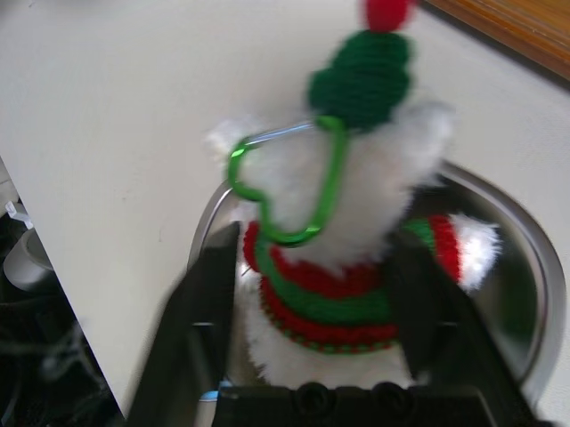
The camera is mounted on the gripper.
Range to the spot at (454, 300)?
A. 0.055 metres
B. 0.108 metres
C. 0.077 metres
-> C
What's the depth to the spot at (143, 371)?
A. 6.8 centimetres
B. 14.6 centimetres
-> A
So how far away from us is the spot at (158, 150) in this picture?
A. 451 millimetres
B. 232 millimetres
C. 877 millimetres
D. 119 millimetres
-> B
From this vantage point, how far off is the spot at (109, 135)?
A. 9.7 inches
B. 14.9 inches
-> A
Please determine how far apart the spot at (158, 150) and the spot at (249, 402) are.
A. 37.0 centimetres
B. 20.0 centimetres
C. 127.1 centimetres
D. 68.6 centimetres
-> B
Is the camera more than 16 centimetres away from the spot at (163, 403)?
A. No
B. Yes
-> A
